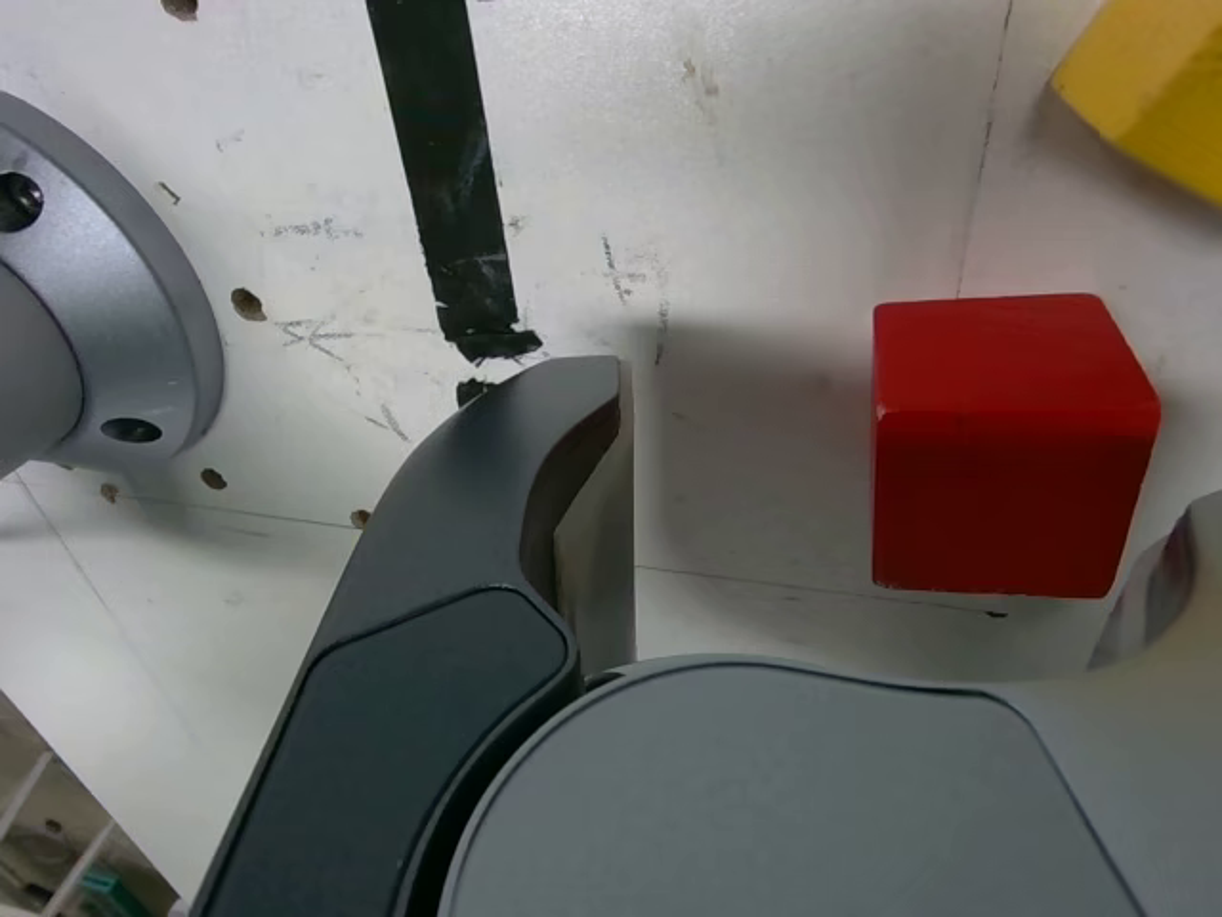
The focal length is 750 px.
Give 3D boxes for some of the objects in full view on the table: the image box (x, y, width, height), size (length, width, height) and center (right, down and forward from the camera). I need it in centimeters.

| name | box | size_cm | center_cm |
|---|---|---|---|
| red cube | [873, 294, 288, 304] | [3.7, 3.2, 4.8] | [6.4, -0.6, 12.9] |

